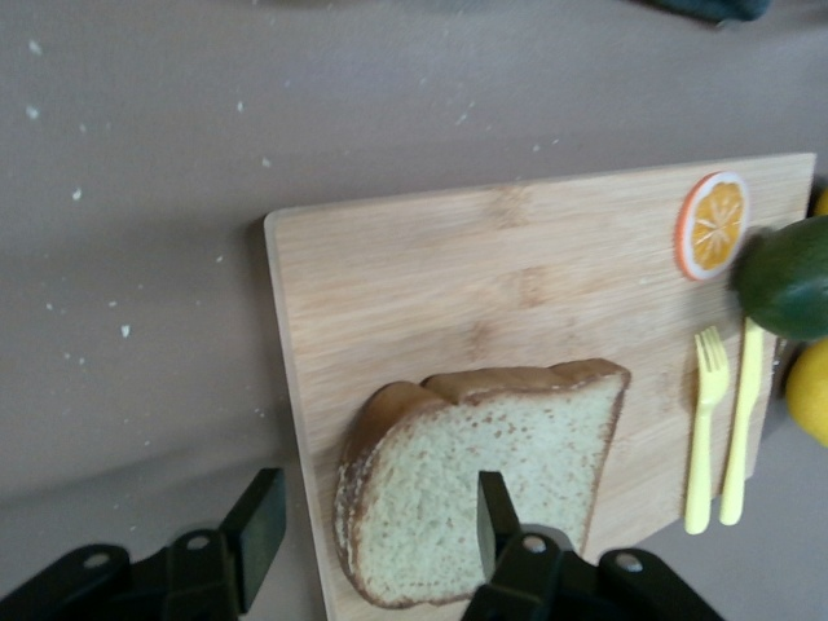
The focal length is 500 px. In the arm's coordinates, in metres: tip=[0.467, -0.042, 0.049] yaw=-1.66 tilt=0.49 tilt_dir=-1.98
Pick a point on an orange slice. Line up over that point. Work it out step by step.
Orange slice: at (712, 227)
Going straight down, the gripper lands at: (350, 451)
Offset right in the picture ≈ 0.207 m
Offset up in the picture ≈ 0.073 m
Picture right, in the arm's axes = (cos(yaw), sin(yaw)) = (cos(-1.66), sin(-1.66)) = (-0.089, -0.996)
Picture up, in the arm's axes = (-sin(yaw), cos(yaw)) = (0.996, -0.089)
Move = offset right * picture right + offset up * picture up = 0.207 * (-0.089, -0.996) + 0.073 * (0.996, -0.089) = (0.054, -0.213) m
Target = tip + move = (0.467, -0.042) + (0.054, -0.213) = (0.521, -0.255) m
Length of the move = sqrt(0.054^2 + (-0.213)^2) = 0.220 m
Already lined up (within 0.02 m)? 0.220 >= 0.02, so no
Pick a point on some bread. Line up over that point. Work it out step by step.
Bread: at (533, 423)
Going straight down, the gripper lands at: (350, 451)
Offset right in the picture ≈ 0.082 m
Offset up in the picture ≈ -0.006 m (as if seen from straight overhead; perspective puts the point's pixel above the landing spot)
Picture right, in the arm's axes = (cos(yaw), sin(yaw)) = (cos(-1.66), sin(-1.66)) = (-0.089, -0.996)
Picture up, in the arm's axes = (-sin(yaw), cos(yaw)) = (0.996, -0.089)
Move = offset right * picture right + offset up * picture up = 0.082 * (-0.089, -0.996) + (-0.006) * (0.996, -0.089) = (-0.013, -0.081) m
Target = tip + move = (0.467, -0.042) + (-0.013, -0.081) = (0.454, -0.123) m
Length of the move = sqrt((-0.013)^2 + (-0.081)^2) = 0.082 m
Already lined up (within 0.02 m)? 0.082 >= 0.02, so no
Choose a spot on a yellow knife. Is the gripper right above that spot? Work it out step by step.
Yellow knife: at (752, 346)
Going straight down, the gripper lands at: (350, 451)
Offset right in the picture ≈ 0.274 m
Offset up in the picture ≈ -0.007 m (as if seen from straight overhead; perspective puts the point's pixel above the landing spot)
Picture right, in the arm's axes = (cos(yaw), sin(yaw)) = (cos(-1.66), sin(-1.66)) = (-0.089, -0.996)
Picture up, in the arm's axes = (-sin(yaw), cos(yaw)) = (0.996, -0.089)
Move = offset right * picture right + offset up * picture up = 0.274 * (-0.089, -0.996) + (-0.007) * (0.996, -0.089) = (-0.031, -0.272) m
Target = tip + move = (0.467, -0.042) + (-0.031, -0.272) = (0.436, -0.314) m
Length of the move = sqrt((-0.031)^2 + (-0.272)^2) = 0.274 m
Lined up (within 0.02 m)? 0.274 >= 0.02, so no
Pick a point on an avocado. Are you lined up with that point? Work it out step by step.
Avocado: at (780, 272)
Going straight down, the gripper lands at: (350, 451)
Offset right in the picture ≈ 0.229 m
Offset up in the picture ≈ 0.051 m
Picture right, in the arm's axes = (cos(yaw), sin(yaw)) = (cos(-1.66), sin(-1.66)) = (-0.089, -0.996)
Picture up, in the arm's axes = (-sin(yaw), cos(yaw)) = (0.996, -0.089)
Move = offset right * picture right + offset up * picture up = 0.229 * (-0.089, -0.996) + 0.051 * (0.996, -0.089) = (0.030, -0.233) m
Target = tip + move = (0.467, -0.042) + (0.030, -0.233) = (0.497, -0.275) m
Length of the move = sqrt(0.030^2 + (-0.233)^2) = 0.235 m
Lined up (within 0.02 m)? 0.235 >= 0.02, so no
